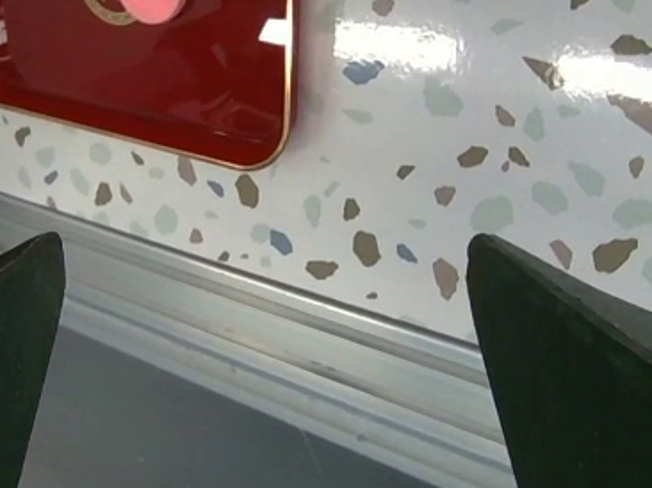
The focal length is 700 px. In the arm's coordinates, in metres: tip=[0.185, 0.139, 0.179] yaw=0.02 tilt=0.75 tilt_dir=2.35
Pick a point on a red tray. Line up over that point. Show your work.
Red tray: at (198, 84)
Spot straight below the gripper: (494, 86)
Offset right in the image ≈ -0.149 m
Offset up in the image ≈ -0.019 m
Image right, in the arm's axes = (cos(yaw), sin(yaw)) = (cos(0.02), sin(0.02)) = (1.000, 0.020)
Image up, in the arm's axes = (-sin(yaw), cos(yaw)) = (-0.020, 1.000)
Move = offset right × image right + offset up × image up = -0.149 × (1.000, 0.020) + (-0.019) × (-0.020, 1.000) = (-0.149, -0.022) m
Target = tip + move = (0.185, 0.139) + (-0.149, -0.022) = (0.036, 0.117) m
Length of the move = √((-0.149)² + (-0.022)²) = 0.151 m
Lined up already (within 0.02 m)? 0.151 ≥ 0.02, so no
